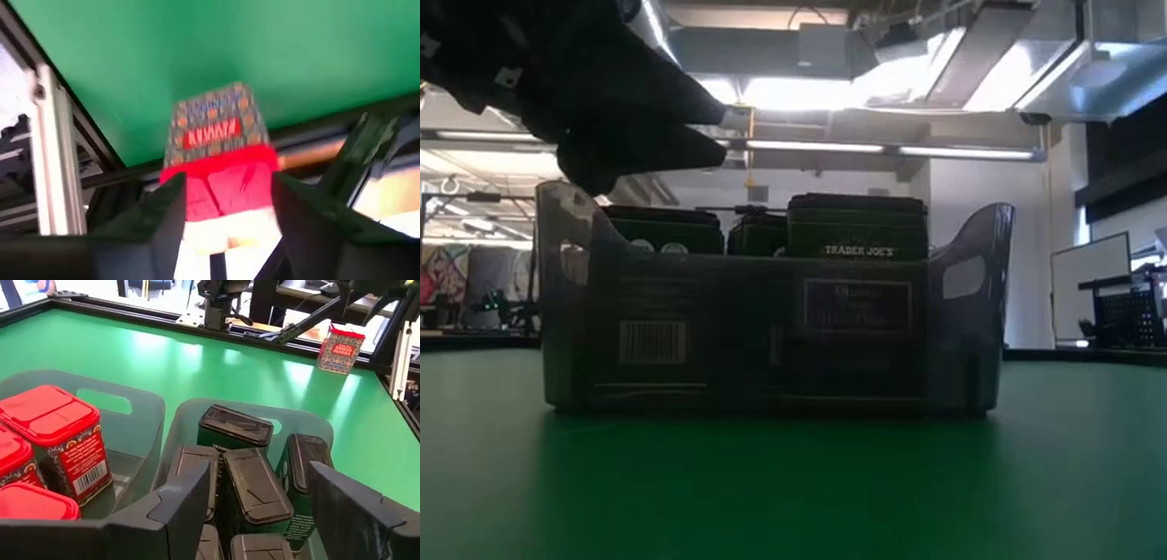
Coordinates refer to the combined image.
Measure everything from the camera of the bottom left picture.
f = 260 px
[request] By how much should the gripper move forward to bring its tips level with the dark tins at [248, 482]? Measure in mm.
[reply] about 41 mm
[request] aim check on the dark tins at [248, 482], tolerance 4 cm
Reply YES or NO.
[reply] YES
